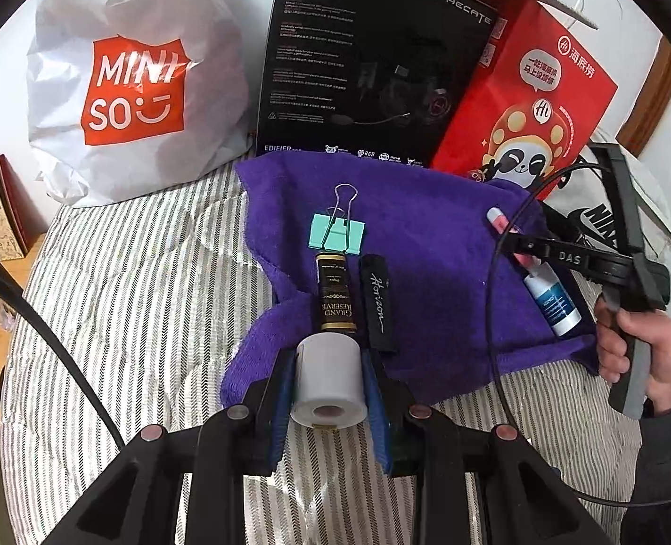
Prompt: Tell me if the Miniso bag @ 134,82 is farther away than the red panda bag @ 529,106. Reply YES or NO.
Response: NO

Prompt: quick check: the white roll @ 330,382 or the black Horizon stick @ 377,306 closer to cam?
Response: white roll

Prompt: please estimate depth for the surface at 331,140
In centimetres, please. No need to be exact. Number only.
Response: 29

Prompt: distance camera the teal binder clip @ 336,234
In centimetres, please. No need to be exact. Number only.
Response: 23

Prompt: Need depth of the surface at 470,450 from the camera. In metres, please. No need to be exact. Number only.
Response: 0.06

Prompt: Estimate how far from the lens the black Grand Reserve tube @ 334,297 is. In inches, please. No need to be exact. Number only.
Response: 8

